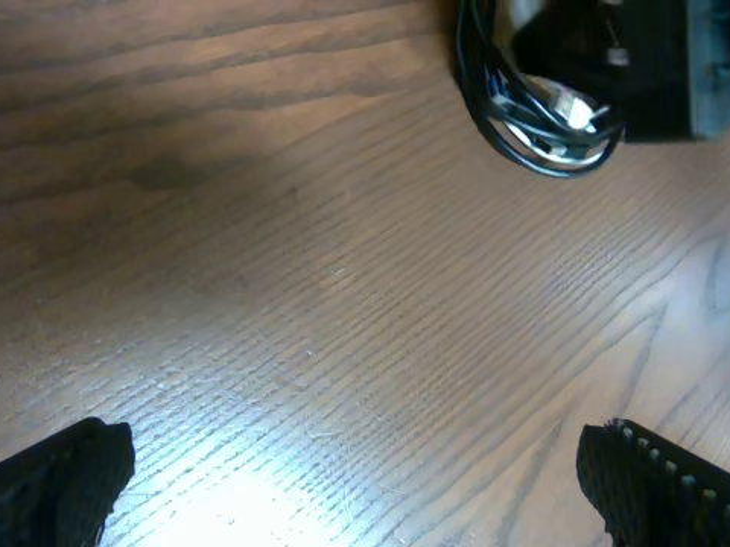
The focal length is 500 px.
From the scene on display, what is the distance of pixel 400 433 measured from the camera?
204mm

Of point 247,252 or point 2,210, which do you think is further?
point 247,252

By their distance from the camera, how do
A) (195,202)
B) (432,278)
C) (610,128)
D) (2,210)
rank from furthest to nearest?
(610,128) → (432,278) → (195,202) → (2,210)

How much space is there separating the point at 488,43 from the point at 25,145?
0.18m

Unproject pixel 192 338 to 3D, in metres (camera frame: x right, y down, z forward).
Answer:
(-0.058, 0.022, 0.164)

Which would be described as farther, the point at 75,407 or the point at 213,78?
the point at 213,78

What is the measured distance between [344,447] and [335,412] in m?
0.01

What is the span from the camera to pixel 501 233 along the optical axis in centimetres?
23.7

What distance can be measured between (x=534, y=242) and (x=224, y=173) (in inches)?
6.12

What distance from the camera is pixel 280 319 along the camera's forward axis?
0.18 meters

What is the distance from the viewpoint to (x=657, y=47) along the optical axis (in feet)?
0.47

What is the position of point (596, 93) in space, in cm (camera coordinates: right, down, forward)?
(8.8, -6.9, 18.8)

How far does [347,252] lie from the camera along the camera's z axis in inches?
7.68

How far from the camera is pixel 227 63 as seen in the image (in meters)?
0.17

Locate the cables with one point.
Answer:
(548, 129)

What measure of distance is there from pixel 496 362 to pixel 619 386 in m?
0.10

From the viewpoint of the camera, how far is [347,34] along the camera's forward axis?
0.653 feet

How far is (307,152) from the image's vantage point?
0.19 metres
